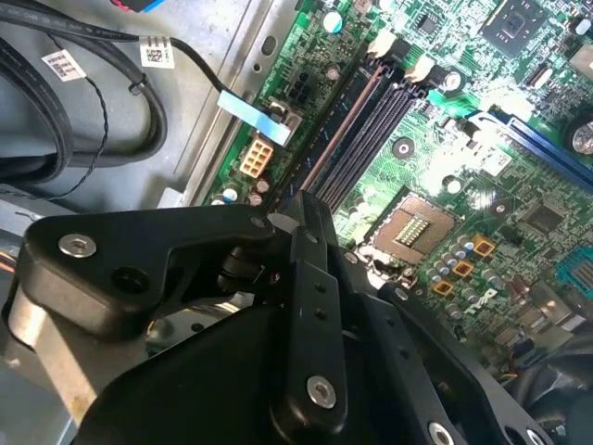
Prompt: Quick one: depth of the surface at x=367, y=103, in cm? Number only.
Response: 17.7

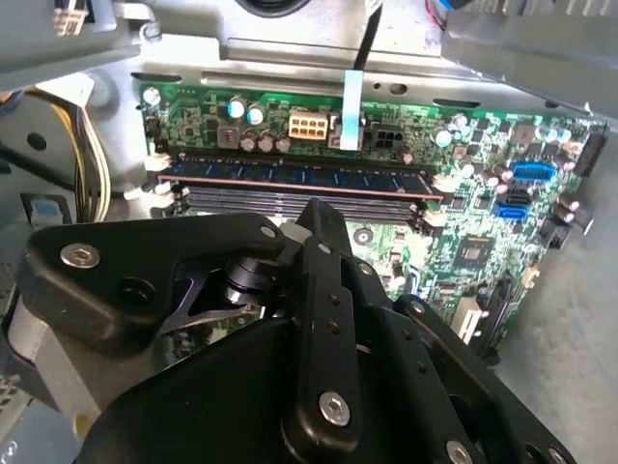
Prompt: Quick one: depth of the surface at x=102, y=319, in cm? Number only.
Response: 6.3

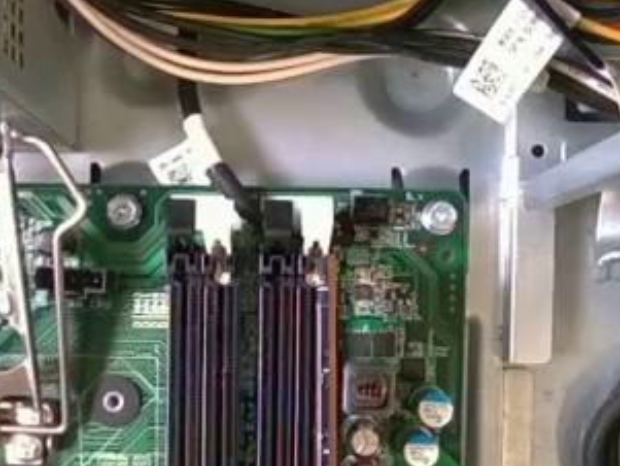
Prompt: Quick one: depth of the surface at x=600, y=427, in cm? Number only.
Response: 19.3

